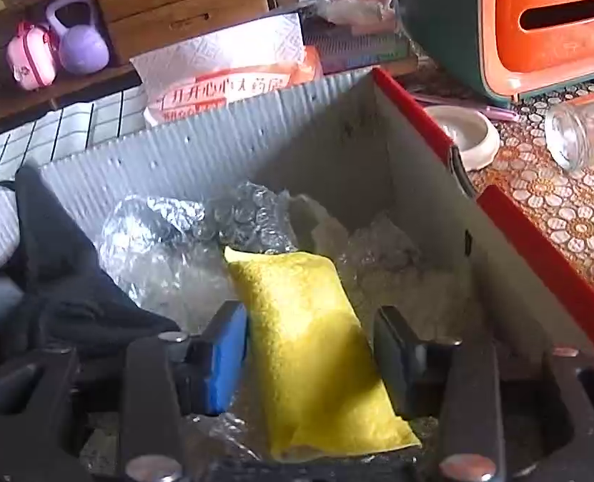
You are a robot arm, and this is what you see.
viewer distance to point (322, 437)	11.8 cm.
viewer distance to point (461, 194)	19.6 cm.
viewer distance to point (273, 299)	13.8 cm.
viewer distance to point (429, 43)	41.8 cm.
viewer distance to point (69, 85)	155.4 cm.
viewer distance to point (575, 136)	34.1 cm.
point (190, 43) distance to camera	33.9 cm.
